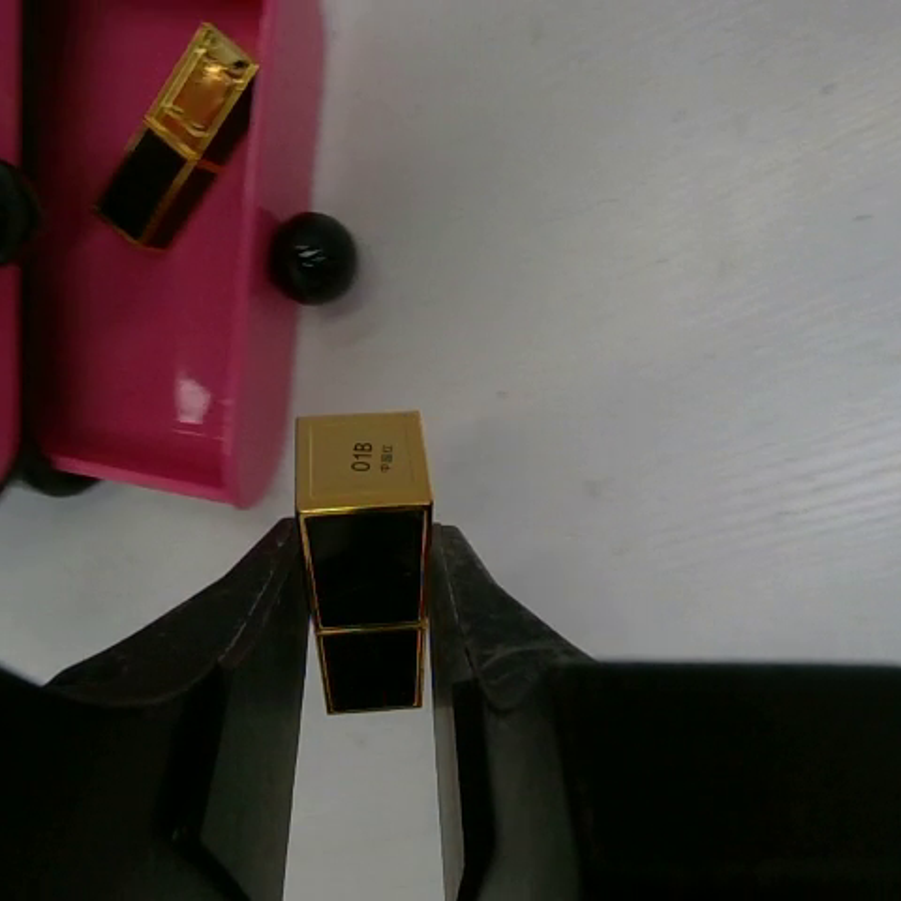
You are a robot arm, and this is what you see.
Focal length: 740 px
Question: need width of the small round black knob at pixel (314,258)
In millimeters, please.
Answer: 29

